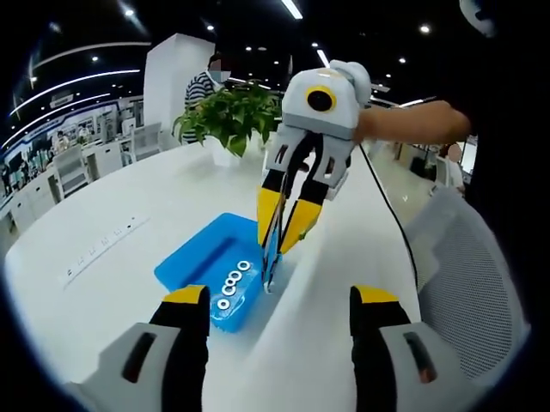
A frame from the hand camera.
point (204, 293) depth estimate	10 centimeters
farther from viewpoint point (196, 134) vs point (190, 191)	point (196, 134)
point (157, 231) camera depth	32 centimeters
